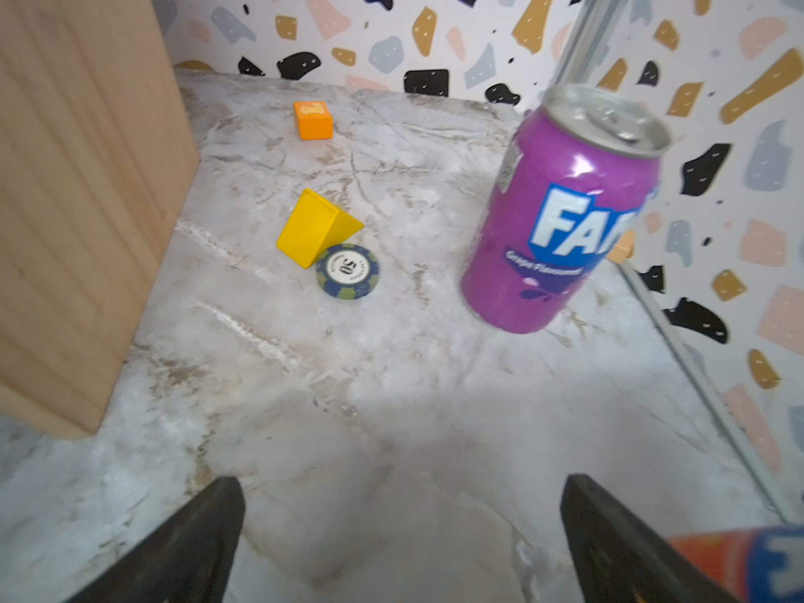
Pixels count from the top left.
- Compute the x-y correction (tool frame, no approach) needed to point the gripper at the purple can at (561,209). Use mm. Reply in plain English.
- The move is 64 mm to the right and 56 mm up.
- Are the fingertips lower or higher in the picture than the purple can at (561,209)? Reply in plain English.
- The fingertips are lower in the picture.
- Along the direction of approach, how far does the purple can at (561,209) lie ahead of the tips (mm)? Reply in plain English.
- Roughly 79 mm.
